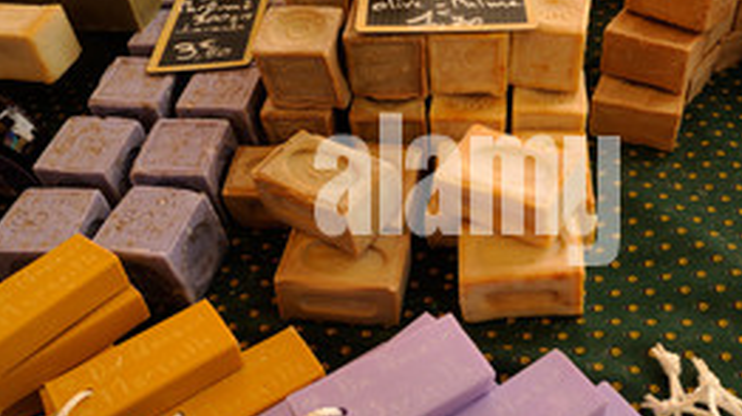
Q1. Order the purple soap bar near [392, 394] and the soap cube near [344, 281] by distance to the camera: which is closest?
A: the purple soap bar
B: the soap cube
A1. A

Q2. Tell me how far it is between the purple soap bar near [392, 394] and the long soap bar near [145, 377].
A: 12 centimetres
B: 49 centimetres
C: 25 centimetres
D: 6 centimetres
A2. A

